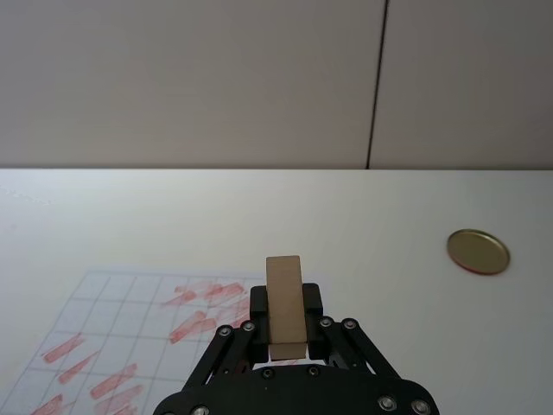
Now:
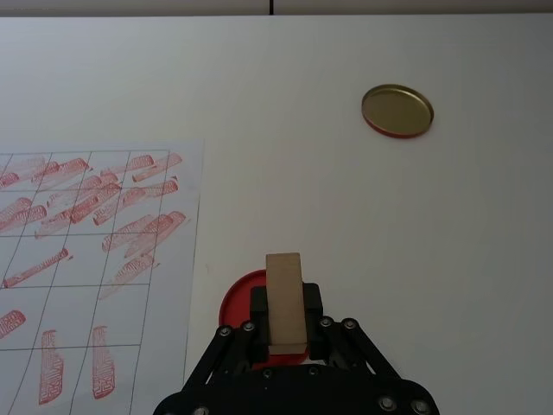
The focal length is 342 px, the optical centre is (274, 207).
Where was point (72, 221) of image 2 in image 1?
hidden
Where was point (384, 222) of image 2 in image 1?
[480, 348]
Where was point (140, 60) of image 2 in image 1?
[273, 208]
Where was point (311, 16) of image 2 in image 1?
[398, 174]
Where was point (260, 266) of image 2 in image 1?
hidden
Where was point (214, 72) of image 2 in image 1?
[328, 218]
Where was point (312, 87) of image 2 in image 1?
[405, 231]
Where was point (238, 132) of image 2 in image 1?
[351, 266]
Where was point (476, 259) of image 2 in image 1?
out of view
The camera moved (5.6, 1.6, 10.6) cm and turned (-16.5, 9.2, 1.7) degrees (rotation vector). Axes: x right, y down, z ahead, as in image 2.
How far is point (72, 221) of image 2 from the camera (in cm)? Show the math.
Same point in image 1: hidden, so can't triangulate
Depth by eye ~ 25.2 cm
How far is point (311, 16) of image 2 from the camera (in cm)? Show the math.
Same point in image 1: (398, 174)
Lens distortion: small
Corrected for the turn = (398, 174) rotated by (16.5, -9.2, -1.7) degrees = (343, 69)
Disparity in y = 69 - 16 = 53 px
Pixels from centre = 69 - 207 = -138 px
Depth = (focal length * move down - pixels from centre * move ahead) / disparity = (342 * 1.6 - (-138) * 10.6) / 53 = (547.2 - (-1462.8)) / 53 = 2010 / 53 = 37.9 cm
